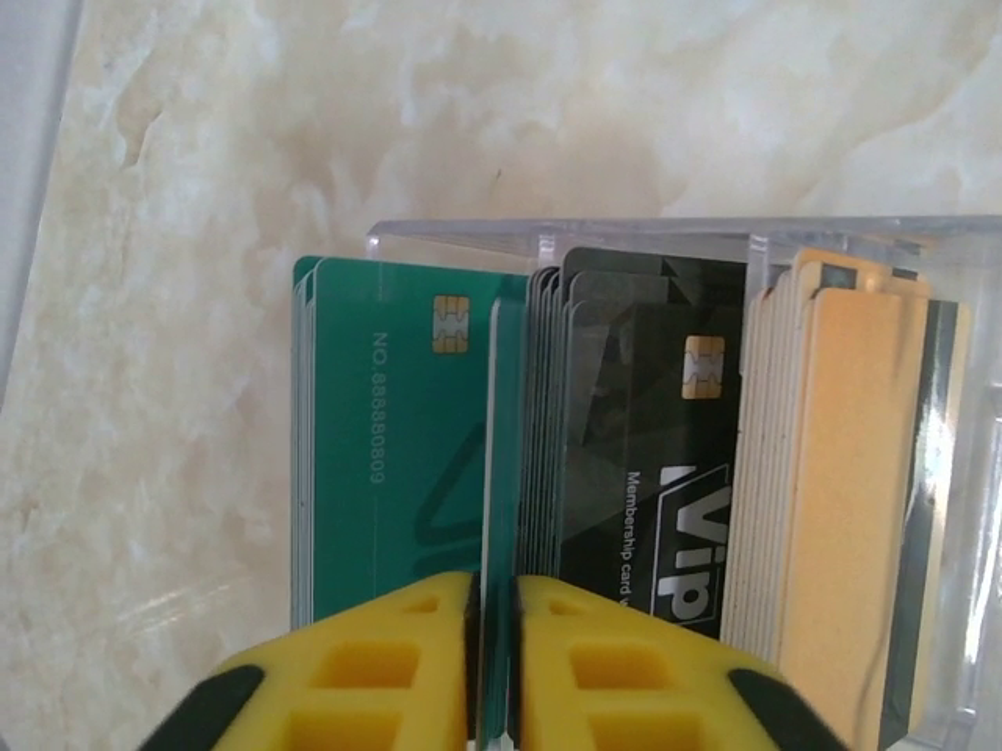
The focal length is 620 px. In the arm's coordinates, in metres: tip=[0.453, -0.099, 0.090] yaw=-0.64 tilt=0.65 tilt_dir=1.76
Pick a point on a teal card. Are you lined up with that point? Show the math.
Teal card: pixel (401, 337)
Going straight down, the gripper lands at: (495, 605)
Offset right in the image ≈ -0.020 m
Offset up in the image ≈ 0.041 m
Image right, in the arm's axes = (cos(yaw), sin(yaw)) = (cos(-0.64), sin(-0.64)) = (0.802, -0.597)
Image up, in the arm's axes = (-sin(yaw), cos(yaw)) = (0.597, 0.802)
Move = offset right × image right + offset up × image up = -0.020 × (0.802, -0.597) + 0.041 × (0.597, 0.802) = (0.008, 0.045) m
Target = tip + move = (0.453, -0.099) + (0.008, 0.045) = (0.461, -0.054) m
Length of the move = √(0.008² + 0.045²) = 0.046 m
Lined up (within 0.02 m)? 0.046 ≥ 0.02, so no
